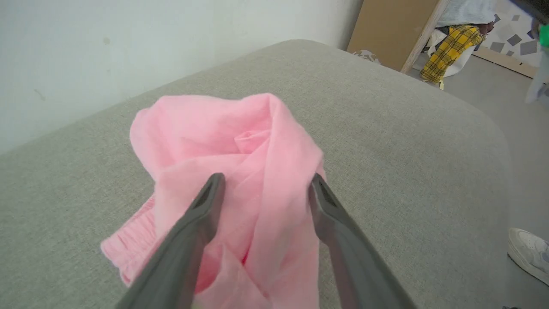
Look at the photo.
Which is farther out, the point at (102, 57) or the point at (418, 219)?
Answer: I think the point at (102, 57).
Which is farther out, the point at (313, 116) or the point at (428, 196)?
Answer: I think the point at (313, 116).
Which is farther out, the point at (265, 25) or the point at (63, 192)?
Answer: I think the point at (265, 25).
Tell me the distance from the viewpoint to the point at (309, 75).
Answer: Approximately 14.9 in.
